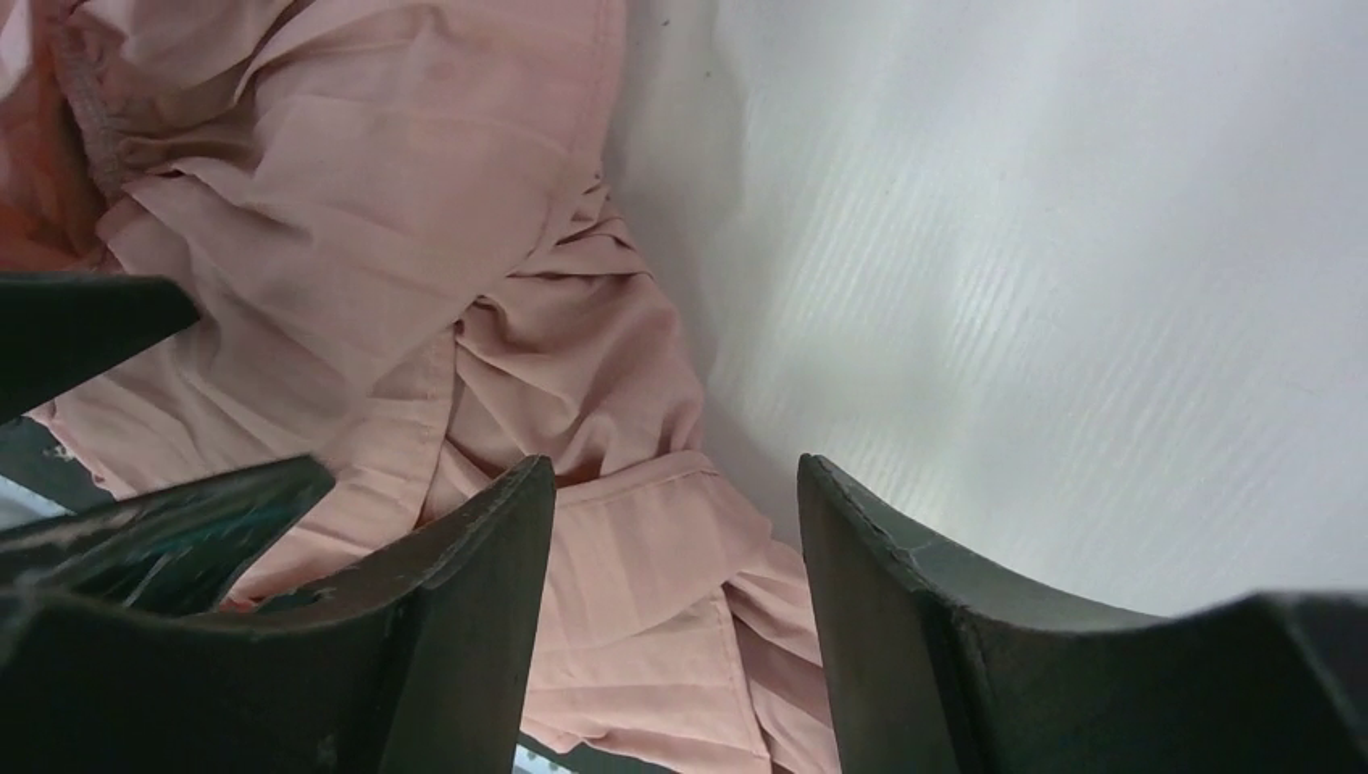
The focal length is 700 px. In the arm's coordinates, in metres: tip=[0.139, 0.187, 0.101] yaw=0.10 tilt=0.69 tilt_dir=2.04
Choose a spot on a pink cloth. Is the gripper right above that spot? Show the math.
Pink cloth: at (339, 145)
Spot straight below the gripper: (755, 371)
Gap right in the image ≈ -0.088 m
Gap up in the image ≈ 0.069 m
Image right, in the arm's axes = (cos(yaw), sin(yaw)) = (cos(0.10), sin(0.10)) = (0.995, 0.100)
Image up, in the arm's axes = (-sin(yaw), cos(yaw)) = (-0.100, 0.995)
Move = gap right * image right + gap up * image up = -0.088 * (0.995, 0.100) + 0.069 * (-0.100, 0.995) = (-0.094, 0.060) m
Target = tip + move = (0.139, 0.187) + (-0.094, 0.060) = (0.045, 0.247) m
Distance to move = sqrt((-0.094)^2 + 0.060^2) = 0.112 m
Lined up (within 0.02 m)? 0.112 >= 0.02, so no
